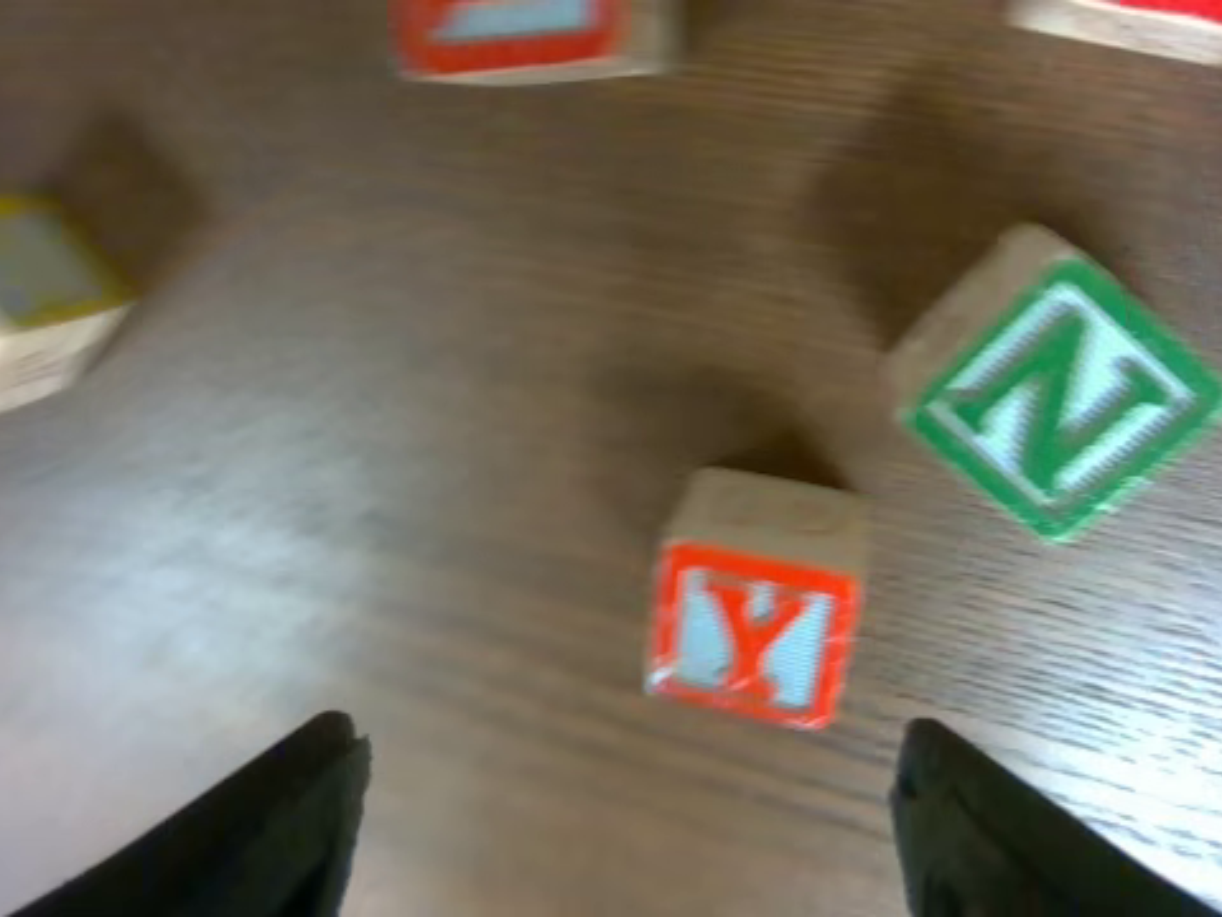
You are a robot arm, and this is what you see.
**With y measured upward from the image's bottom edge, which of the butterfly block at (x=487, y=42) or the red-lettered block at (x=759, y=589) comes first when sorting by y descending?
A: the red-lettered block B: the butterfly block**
B

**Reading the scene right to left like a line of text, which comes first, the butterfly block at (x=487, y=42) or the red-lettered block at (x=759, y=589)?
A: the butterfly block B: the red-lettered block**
B

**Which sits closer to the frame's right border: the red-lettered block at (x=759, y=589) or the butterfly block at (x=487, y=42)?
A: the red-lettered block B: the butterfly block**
A

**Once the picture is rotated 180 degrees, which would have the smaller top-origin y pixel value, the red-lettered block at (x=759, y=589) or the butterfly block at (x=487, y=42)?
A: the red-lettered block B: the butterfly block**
A

